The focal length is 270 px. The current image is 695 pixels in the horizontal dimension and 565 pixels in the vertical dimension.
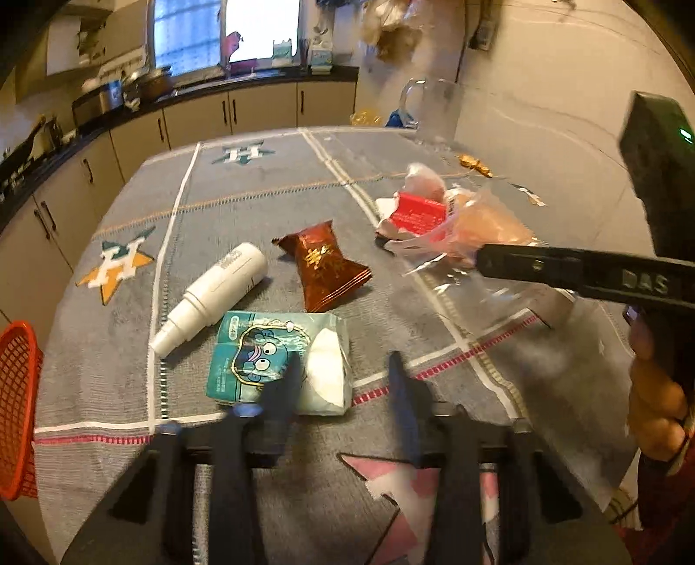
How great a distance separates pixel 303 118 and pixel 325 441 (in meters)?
1.540

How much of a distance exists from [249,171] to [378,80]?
3.539 ft

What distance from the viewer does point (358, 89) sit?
1.173 m

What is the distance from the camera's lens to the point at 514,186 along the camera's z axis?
38.8cm

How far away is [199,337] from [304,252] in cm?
9.3

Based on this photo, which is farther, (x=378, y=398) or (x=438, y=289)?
(x=438, y=289)

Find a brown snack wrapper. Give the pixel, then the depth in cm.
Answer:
[324,269], 17.3 cm

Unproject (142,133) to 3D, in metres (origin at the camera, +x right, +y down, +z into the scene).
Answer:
(-1.092, -0.836, 0.936)

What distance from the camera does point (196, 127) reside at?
3.494 ft

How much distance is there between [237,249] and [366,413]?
0.441 feet

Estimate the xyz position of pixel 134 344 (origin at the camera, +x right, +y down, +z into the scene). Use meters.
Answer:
(-0.150, 0.040, 0.142)

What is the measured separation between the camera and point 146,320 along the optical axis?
0.515 feet

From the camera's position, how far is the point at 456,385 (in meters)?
0.148

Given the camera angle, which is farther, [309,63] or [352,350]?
[309,63]

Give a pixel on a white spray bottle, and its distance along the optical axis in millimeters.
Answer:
(213,295), 152 millimeters

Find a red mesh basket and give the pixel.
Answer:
[17, 408]

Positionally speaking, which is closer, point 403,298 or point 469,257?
point 469,257

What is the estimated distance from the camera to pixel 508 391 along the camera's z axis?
142 mm

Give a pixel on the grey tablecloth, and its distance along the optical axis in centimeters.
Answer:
(260,195), 28.0 centimeters

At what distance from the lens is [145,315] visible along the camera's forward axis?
16.0cm

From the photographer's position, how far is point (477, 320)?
0.604ft

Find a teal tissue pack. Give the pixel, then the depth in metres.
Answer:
(278,357), 0.134 metres
